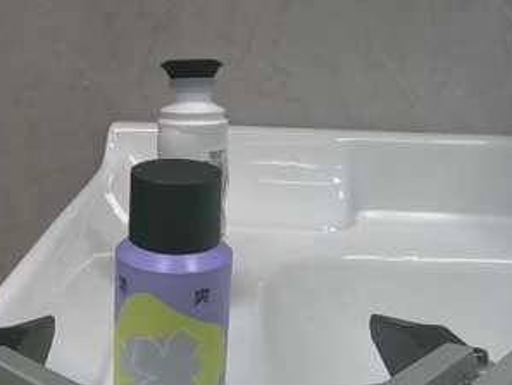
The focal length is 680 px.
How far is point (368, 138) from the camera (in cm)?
57.0
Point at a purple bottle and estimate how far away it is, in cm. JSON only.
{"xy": [173, 275], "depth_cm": 22.6}
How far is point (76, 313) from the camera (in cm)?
35.9
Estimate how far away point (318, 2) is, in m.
0.570
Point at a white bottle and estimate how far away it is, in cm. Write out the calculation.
Position in the image: (192, 121)
Endpoints: (157, 123), (228, 123)
Size in pixels = 228 - 157 = 71 px
True size ≈ 3.9 cm
Distance = focal length * true size / size in pixels = 680 * 3.9 / 71 = 37.4 cm
